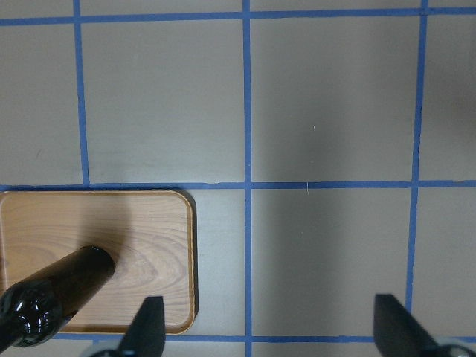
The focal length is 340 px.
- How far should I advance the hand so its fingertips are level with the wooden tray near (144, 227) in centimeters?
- approximately 35.7 cm
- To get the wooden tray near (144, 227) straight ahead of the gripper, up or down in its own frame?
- down
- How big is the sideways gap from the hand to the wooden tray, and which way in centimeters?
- left 15.7 cm
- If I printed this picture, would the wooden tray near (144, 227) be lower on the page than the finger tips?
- no
